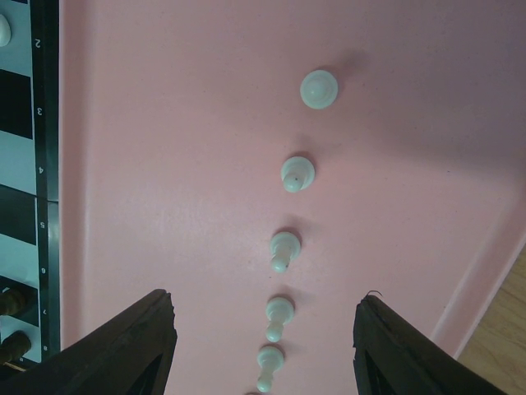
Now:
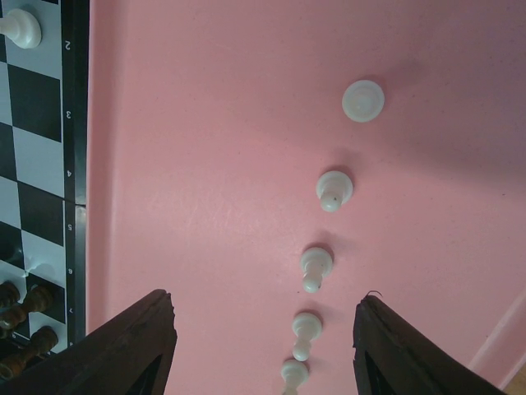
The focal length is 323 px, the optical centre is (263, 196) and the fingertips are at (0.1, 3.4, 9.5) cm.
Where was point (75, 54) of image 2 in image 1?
[45, 52]
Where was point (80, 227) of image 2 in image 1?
[53, 224]
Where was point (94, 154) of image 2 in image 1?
[66, 150]
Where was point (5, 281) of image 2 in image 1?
out of view
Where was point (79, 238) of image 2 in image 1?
[52, 236]
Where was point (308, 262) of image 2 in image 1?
[277, 245]
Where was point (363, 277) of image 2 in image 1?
[330, 259]
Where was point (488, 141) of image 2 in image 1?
[432, 124]
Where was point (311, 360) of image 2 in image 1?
[285, 345]
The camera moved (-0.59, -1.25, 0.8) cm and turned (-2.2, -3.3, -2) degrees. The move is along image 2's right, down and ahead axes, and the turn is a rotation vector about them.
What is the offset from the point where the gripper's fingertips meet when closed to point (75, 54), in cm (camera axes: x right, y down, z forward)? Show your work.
Match in image 1: (45, 52)
Lens distortion: small
Without the rotation = (45, 52) rotated by (2.2, 3.3, 2) degrees = (73, 35)
Parallax in y = 35 - 54 = -19 px
Pixels from centre = 35 - 196 = -161 px
Depth = (focal length * move down - pixels from centre * move ahead) / parallax = (323 * (-1.25) - (-161) * 0.8) / (-19) = (-403.75 - (-128.8)) / (-19) = -274.95 / (-19) = 14.5 cm
Right of the camera: about -8.6 cm
Down from the camera: about -6.5 cm
Offset = (right, down, depth) - fingertips = (-8.6, -6.5, 14.5) - (0.1, 3.4, 9.5) = (-8.7, -9.9, 5.0) cm
Would the fingertips close on that exact spot? no
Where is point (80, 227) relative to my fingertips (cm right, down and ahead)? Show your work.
Match in image 1: (53, 224)
Lens distortion: small
Without the rotation = (53, 224) rotated by (2.2, 3.3, 2) degrees = (78, 204)
Parallax in y = 204 - 227 = -23 px
Pixels from centre = 204 - 196 = 8 px
Depth = (focal length * move down - pixels from centre * move ahead) / parallax = (323 * (-1.25) - 8 * 0.8) / (-23) = (-403.75 - 6.4) / (-23) = -410.15 / (-23) = 17.8 cm
Right of the camera = (x - centre x) * depth / focal length = (80 - 263) * 17.8 / 323 = -10.1 cm
Down from the camera = (y - centre y) * depth / focal length = (227 - 196) * 17.8 / 323 = 1.7 cm
Offset = (right, down, depth) - fingertips = (-10.1, 1.7, 17.8) - (0.1, 3.4, 9.5) = (-10.2, -1.7, 8.3) cm
Would the fingertips close on that exact spot? no
